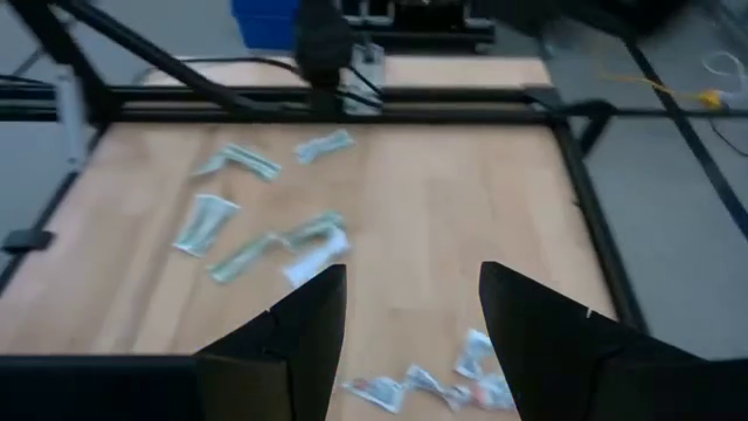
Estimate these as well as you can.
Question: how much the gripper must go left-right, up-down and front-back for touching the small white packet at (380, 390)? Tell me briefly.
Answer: Travel 0.6 cm left, 24.5 cm down and 19.7 cm forward.

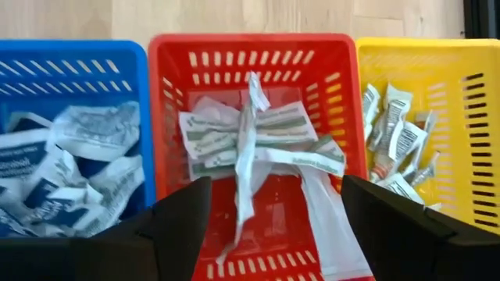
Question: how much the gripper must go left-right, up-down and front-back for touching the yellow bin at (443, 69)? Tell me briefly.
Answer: Travel 13.3 cm right, 4.1 cm up and 9.9 cm forward.

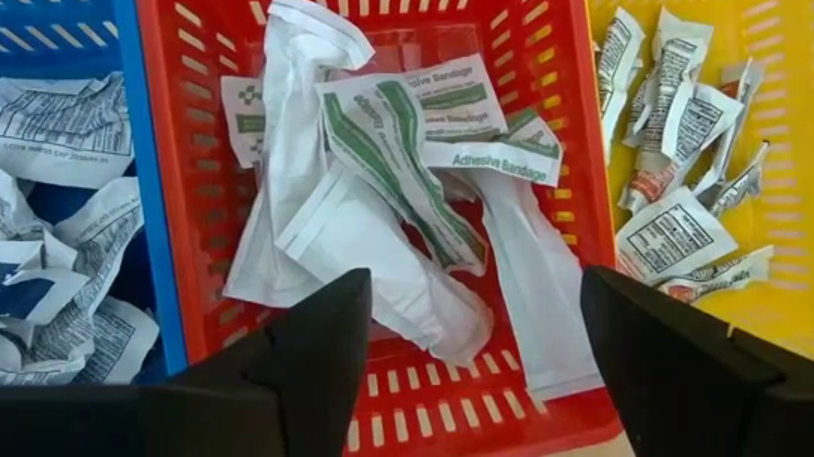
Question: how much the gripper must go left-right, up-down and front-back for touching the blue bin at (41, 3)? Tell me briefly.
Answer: Travel 11.7 cm left, 6.1 cm up and 4.7 cm forward.

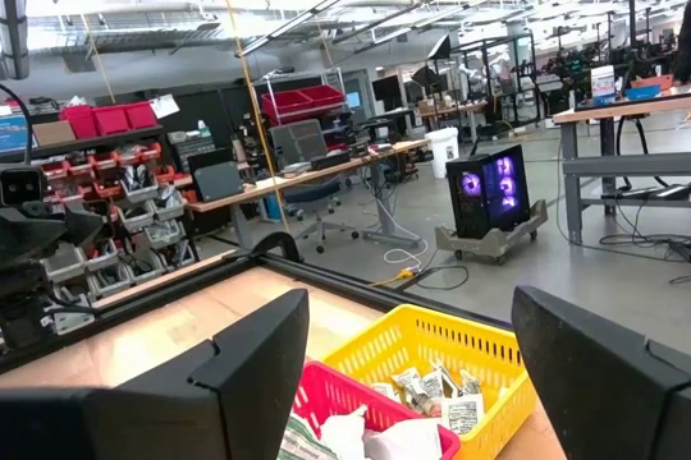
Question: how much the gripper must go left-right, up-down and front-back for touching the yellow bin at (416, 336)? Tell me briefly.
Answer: Travel 3.5 cm right, 17.8 cm down and 24.4 cm forward.

